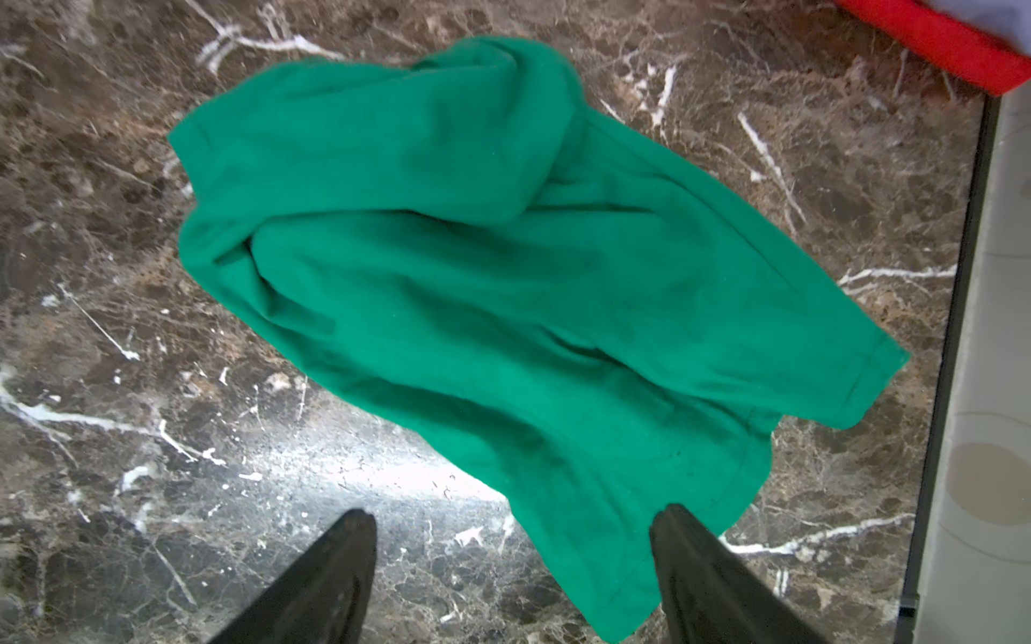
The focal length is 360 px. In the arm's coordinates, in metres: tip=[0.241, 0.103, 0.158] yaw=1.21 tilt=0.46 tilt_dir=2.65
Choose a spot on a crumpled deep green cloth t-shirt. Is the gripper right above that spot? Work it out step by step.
Crumpled deep green cloth t-shirt: at (502, 279)
Going straight down, the gripper lands at: (502, 404)
Gap right in the image ~ 0.000 m
Gap up in the image ~ 0.073 m
Image right, in the arm's axes = (cos(yaw), sin(yaw)) = (cos(1.21), sin(1.21)) = (0.353, 0.936)
Image up, in the arm's axes = (-sin(yaw), cos(yaw)) = (-0.936, 0.353)
Move = gap right * image right + gap up * image up = 0.000 * (0.353, 0.936) + 0.073 * (-0.936, 0.353) = (-0.068, 0.026) m
Goal = tip + move = (0.241, 0.103) + (-0.068, 0.026) = (0.173, 0.129) m
Length of the move = sqrt((-0.068)**2 + 0.026**2) = 0.073 m
Lined up (within 0.02 m)? 0.073 >= 0.02, so no
